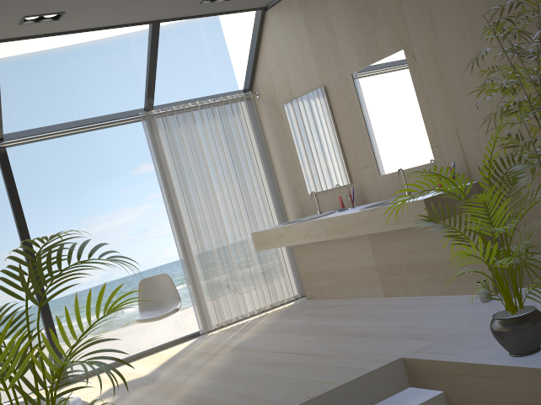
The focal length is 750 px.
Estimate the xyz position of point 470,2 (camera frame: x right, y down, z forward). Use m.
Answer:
(1.31, -1.31, 4.89)

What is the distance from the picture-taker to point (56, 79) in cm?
1654

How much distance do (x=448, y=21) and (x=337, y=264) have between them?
8.06 ft

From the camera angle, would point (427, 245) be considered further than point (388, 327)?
Yes

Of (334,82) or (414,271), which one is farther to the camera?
(334,82)

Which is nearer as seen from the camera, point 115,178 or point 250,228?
point 250,228

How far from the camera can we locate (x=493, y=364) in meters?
3.62

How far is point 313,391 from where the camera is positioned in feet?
13.1

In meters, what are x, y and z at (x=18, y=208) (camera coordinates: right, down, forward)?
(-2.10, 0.05, 6.17)

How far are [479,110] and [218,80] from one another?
12845 millimetres

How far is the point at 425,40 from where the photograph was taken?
5312 millimetres

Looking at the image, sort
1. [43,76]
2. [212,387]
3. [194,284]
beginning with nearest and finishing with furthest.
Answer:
[212,387] → [194,284] → [43,76]

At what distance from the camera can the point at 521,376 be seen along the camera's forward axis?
3.48 metres

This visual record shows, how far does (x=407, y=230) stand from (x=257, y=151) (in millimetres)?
2040

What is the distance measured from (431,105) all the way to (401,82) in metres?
0.34

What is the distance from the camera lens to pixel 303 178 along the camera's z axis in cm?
701

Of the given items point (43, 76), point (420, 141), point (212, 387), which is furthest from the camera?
point (43, 76)

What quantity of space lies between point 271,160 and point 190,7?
1.86m

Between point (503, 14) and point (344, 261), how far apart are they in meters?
2.65

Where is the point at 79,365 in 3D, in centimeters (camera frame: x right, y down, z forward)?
(-415, 355, 1622)

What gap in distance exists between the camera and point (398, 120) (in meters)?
5.75

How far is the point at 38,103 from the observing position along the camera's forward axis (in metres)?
16.4

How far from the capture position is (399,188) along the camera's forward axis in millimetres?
5924
